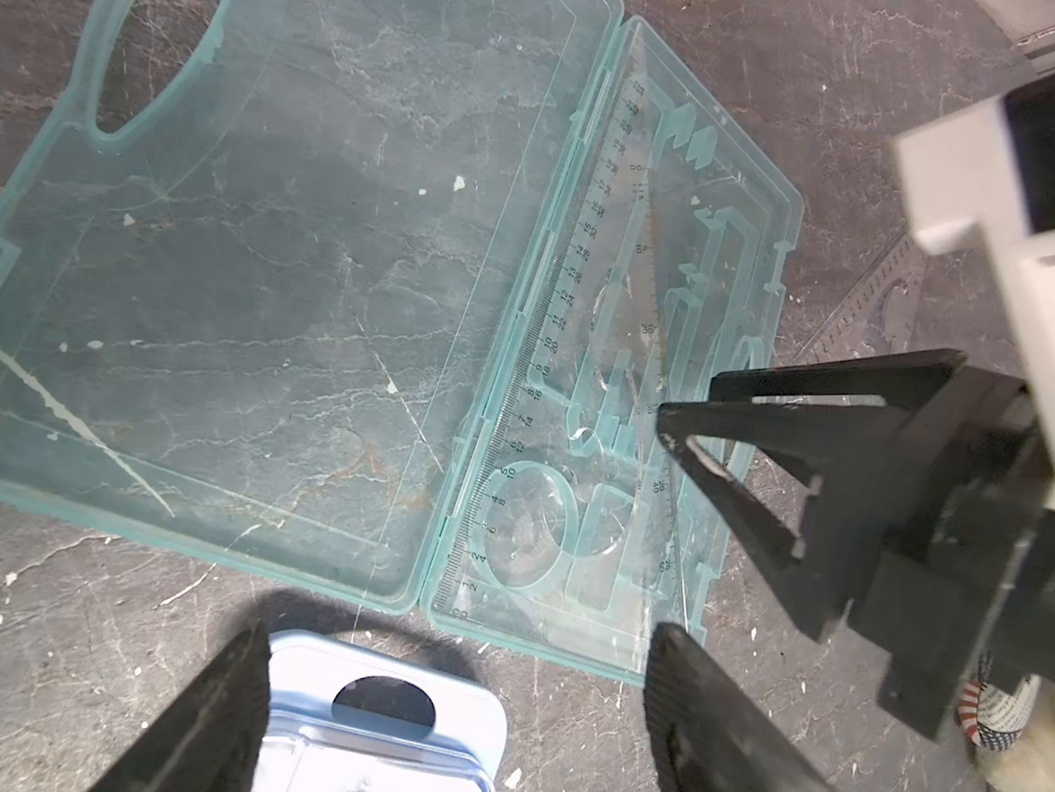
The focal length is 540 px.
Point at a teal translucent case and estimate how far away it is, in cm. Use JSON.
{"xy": [327, 315], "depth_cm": 18.5}
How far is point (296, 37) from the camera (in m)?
0.184
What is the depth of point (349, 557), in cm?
18.6
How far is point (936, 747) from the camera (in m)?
0.384
